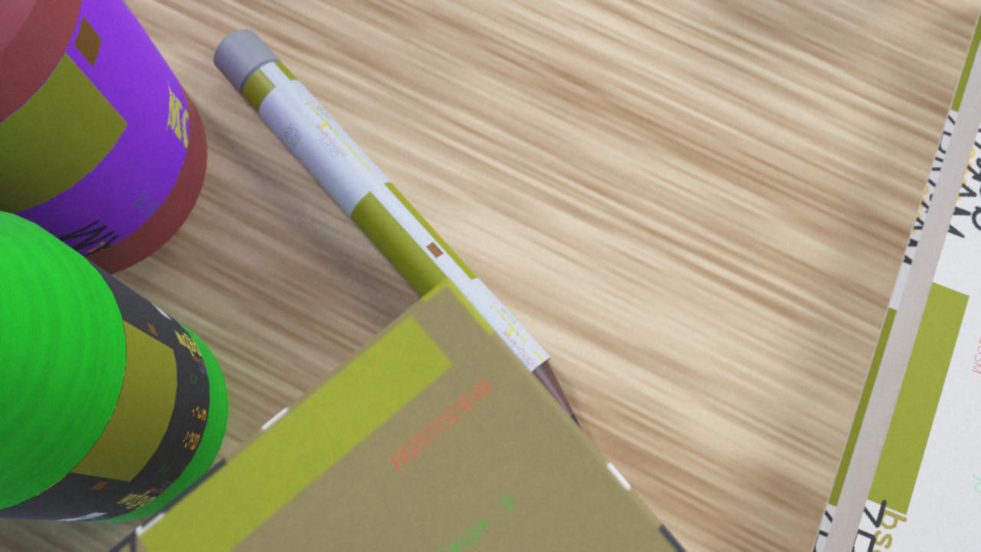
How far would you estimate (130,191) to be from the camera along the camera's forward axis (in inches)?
7.77

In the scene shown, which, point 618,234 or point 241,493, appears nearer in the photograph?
point 241,493

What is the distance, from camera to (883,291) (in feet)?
0.727

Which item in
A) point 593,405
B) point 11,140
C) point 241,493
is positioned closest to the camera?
point 241,493

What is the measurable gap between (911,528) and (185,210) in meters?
0.171

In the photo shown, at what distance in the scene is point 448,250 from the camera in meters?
0.214

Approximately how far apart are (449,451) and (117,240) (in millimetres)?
147

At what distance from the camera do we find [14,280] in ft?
0.440

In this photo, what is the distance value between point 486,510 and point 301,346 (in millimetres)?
140

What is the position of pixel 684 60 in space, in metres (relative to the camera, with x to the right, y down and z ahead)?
(0.048, -0.054, 0.237)

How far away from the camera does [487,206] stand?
22.7 cm

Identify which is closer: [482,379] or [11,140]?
[482,379]

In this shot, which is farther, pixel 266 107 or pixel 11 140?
pixel 266 107

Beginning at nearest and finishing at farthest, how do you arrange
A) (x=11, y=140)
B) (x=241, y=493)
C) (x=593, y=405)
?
(x=241, y=493) → (x=11, y=140) → (x=593, y=405)

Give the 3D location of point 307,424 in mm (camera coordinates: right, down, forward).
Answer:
(-17, 14, 87)

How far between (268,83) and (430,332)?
14.9 centimetres

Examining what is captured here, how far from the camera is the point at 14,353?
0.131 meters

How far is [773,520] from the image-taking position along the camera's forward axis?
0.683 ft

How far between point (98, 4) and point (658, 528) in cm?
13.6

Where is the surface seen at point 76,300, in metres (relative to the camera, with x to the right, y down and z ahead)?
(-0.062, 0.004, 0.142)

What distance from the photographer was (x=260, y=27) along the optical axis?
24.0cm

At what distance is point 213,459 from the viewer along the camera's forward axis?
0.211 meters

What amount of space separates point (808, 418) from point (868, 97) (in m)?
0.082
